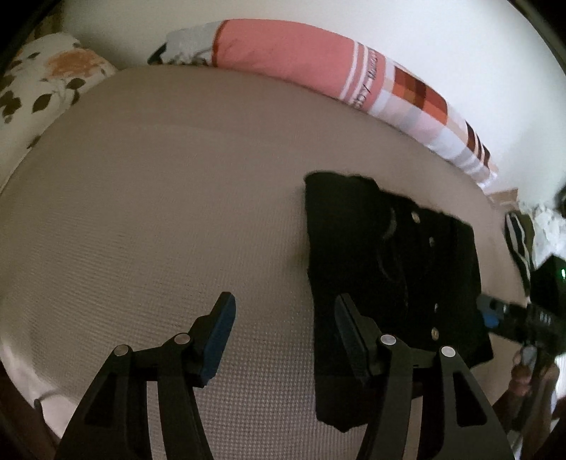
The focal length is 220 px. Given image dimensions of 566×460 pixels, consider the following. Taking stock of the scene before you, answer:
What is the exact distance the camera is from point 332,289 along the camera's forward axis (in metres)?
0.142

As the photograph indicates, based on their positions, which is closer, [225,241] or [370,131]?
[225,241]

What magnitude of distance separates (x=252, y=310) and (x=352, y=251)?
85mm

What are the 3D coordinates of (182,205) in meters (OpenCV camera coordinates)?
(-0.091, -0.031, 0.179)

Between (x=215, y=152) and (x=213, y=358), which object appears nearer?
(x=213, y=358)

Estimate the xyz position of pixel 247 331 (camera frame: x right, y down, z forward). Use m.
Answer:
(-0.026, 0.066, 0.145)

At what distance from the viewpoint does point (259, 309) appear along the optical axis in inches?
6.13

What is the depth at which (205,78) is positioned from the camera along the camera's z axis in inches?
12.53

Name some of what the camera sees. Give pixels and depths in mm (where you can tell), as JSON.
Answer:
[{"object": "bed", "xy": [159, 212], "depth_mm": 169}, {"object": "black pants", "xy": [389, 269], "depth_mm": 147}, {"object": "long pillow", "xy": [318, 67], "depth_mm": 341}, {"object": "white wall", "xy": [442, 42]}]

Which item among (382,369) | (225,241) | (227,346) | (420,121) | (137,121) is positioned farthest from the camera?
(420,121)

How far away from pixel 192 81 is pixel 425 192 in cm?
47.4

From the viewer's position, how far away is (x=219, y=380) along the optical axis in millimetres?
122

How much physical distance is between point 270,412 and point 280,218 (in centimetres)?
16.4

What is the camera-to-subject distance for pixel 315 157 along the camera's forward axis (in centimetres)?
26.6

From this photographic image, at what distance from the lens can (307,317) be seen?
16.2 centimetres

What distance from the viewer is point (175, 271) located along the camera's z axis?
0.150 metres

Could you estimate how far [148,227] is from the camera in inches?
6.25

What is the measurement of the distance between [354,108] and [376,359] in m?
0.507
